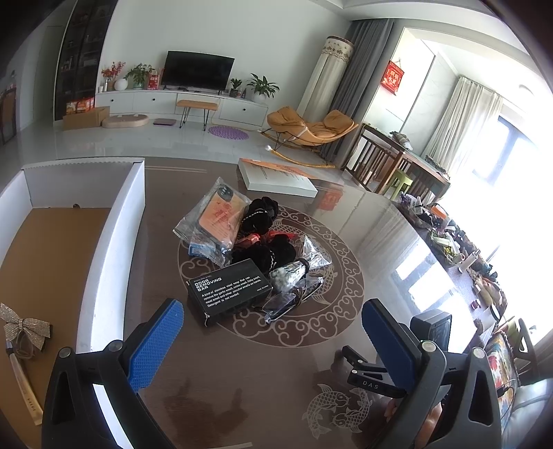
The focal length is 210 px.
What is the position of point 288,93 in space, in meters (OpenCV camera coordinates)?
(0.239, -2.083, 2.501)

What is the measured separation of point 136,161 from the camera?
29.1cm

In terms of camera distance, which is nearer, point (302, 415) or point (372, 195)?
point (302, 415)

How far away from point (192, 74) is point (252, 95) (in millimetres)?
882

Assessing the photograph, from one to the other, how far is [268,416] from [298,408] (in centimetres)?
4.1

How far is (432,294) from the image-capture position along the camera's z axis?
472 mm

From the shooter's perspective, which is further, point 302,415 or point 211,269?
point 211,269

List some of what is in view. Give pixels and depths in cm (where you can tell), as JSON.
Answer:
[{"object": "white cardboard box", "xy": [114, 242], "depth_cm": 19.5}, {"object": "round dark table", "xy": [242, 363], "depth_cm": 23.5}, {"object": "clear bag", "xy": [219, 216]}, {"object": "glittery bow", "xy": [26, 328]}, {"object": "orange rocking chair", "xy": [311, 128]}, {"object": "flat white box lid", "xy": [277, 176], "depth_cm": 57.3}]

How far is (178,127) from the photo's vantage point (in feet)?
6.919

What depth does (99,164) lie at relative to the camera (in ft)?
0.848

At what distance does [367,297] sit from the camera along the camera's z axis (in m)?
0.387

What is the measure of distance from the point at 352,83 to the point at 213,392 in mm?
3095

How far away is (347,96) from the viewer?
7.143 ft

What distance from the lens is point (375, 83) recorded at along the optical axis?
5.957ft

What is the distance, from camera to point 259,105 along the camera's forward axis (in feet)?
8.015

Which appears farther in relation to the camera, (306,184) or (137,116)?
(137,116)

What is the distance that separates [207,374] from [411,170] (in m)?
3.793

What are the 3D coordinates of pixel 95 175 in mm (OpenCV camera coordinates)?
(-311, -114, 269)
